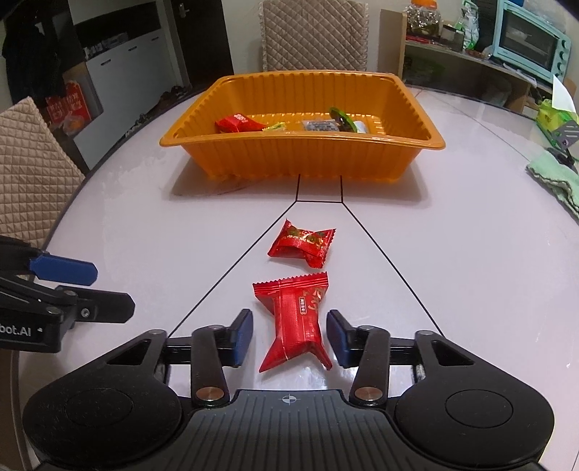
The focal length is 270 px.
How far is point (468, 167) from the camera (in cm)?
28.7
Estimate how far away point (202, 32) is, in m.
2.081
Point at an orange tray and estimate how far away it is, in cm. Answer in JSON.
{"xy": [427, 139], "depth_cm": 21.9}
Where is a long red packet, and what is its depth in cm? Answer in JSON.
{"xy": [295, 320], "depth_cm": 14.1}
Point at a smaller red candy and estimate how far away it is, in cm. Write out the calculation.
Pixel: (302, 242)
Edges: (277, 236), (328, 250)
Apparent size = √((328 − 277)² + (250 − 236)²) = 53 px
True size ≈ 4.3 cm
Depth = focal length × true size / apparent size = 270 × 4.3 / 53 = 21.9 cm
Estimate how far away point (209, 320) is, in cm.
19.5
